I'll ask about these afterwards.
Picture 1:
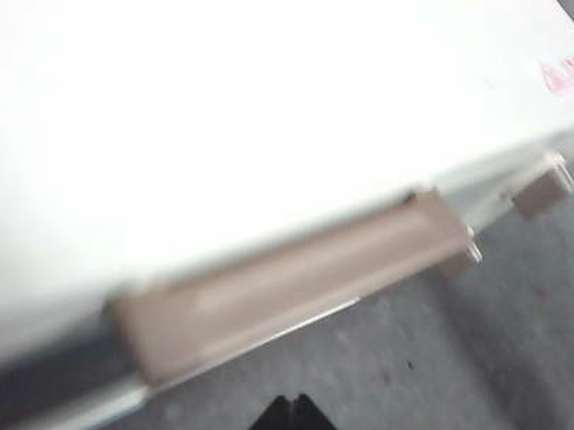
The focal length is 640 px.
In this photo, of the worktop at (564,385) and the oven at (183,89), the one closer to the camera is the oven.
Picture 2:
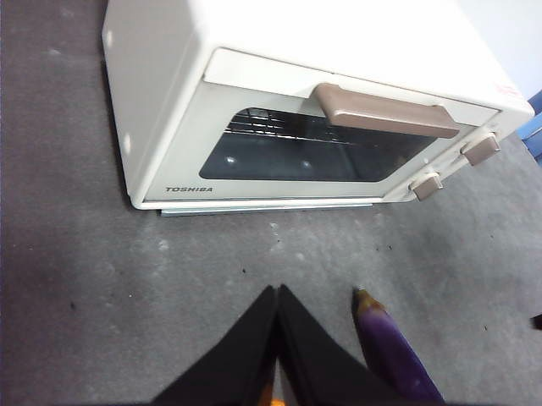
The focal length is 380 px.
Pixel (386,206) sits 54.0 cm from the camera.
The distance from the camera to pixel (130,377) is 27.8 cm.
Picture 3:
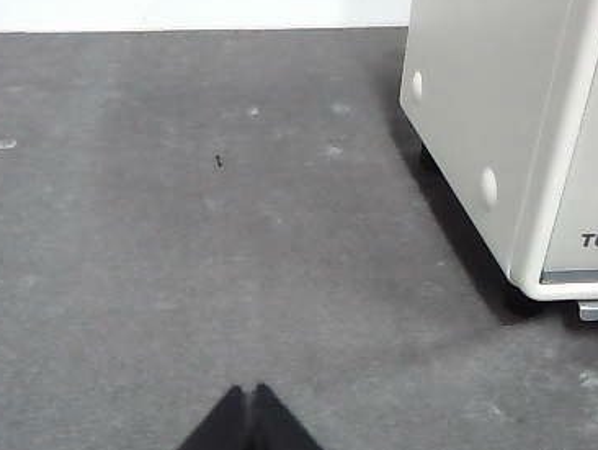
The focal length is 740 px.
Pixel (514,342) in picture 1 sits 49.0 cm from the camera.
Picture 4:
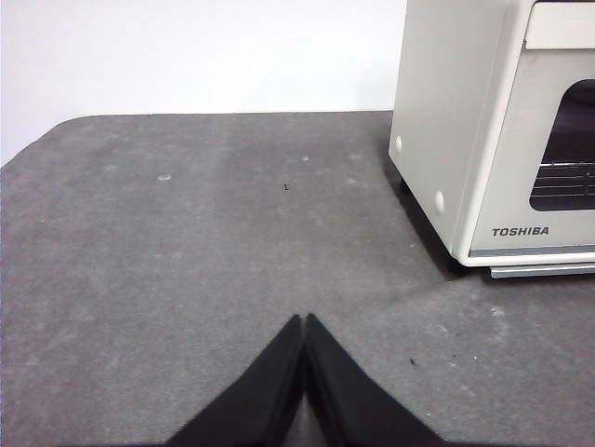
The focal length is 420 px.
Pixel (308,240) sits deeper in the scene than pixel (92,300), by 6.9 cm.
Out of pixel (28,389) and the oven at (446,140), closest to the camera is pixel (28,389).
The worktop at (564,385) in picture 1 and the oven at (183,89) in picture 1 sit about 41.6 cm from each other.
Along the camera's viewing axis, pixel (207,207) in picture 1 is 18.0 cm out.
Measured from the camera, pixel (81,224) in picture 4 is 40.9 cm away.
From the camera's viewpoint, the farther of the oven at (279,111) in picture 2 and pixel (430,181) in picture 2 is pixel (430,181) in picture 2.
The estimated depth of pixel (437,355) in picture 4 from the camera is 27.4 cm.
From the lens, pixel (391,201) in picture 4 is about 45.1 cm away.
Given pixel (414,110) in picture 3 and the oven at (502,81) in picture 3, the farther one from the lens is pixel (414,110) in picture 3.
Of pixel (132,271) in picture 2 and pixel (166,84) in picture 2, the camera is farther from pixel (132,271) in picture 2.
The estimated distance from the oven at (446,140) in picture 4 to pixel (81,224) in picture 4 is 34.1 cm.
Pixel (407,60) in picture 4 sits 40.5 cm from the camera.
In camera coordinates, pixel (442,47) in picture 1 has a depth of 26.9 cm.
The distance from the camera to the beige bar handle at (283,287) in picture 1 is 19.3 cm.
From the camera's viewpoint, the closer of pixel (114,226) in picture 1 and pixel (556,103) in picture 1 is pixel (114,226) in picture 1.
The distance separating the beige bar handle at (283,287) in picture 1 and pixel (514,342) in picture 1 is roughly 35.4 cm.
